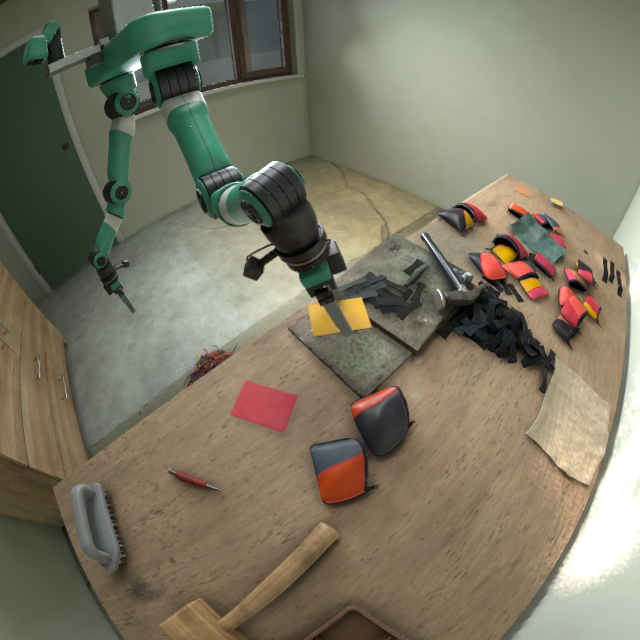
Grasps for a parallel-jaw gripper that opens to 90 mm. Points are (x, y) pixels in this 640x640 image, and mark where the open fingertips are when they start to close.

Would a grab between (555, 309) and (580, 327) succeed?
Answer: Yes

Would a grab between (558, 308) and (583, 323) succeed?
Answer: Yes

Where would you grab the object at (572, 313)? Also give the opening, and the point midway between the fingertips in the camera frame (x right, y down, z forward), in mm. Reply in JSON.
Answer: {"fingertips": [[557, 307], [581, 325]], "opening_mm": 85, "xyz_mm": [634, -8, 537]}

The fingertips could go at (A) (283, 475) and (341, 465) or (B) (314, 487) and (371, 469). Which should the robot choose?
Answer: B

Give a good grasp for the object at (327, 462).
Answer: [[313, 478], [370, 461]]

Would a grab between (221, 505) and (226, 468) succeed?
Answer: No

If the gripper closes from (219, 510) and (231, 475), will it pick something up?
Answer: No

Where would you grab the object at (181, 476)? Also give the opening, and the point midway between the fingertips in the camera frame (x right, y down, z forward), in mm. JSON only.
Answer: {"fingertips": [[192, 492], [198, 470]], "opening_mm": 38, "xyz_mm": [-200, 259, 381]}

